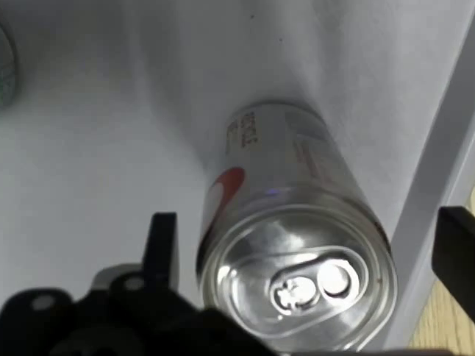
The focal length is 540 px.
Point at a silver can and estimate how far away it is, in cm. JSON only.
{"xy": [298, 232], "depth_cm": 14.4}
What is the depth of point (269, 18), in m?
0.22
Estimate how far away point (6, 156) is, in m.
0.25
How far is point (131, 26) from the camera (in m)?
0.22
